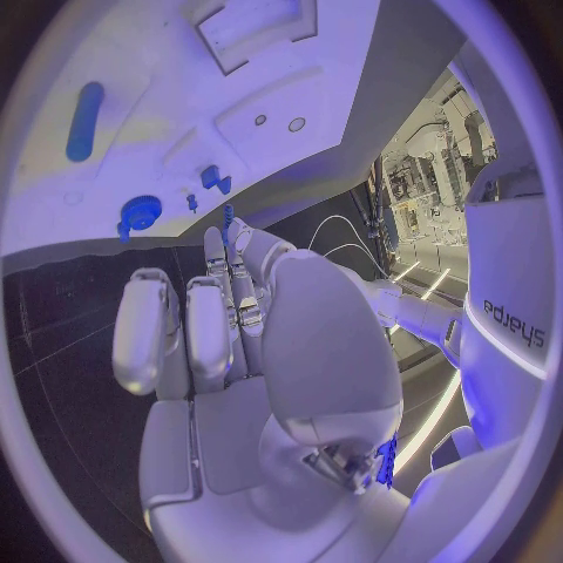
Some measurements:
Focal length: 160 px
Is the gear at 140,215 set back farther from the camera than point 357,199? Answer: no
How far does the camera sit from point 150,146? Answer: 9.7 cm
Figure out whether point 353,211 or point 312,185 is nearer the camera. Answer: point 312,185
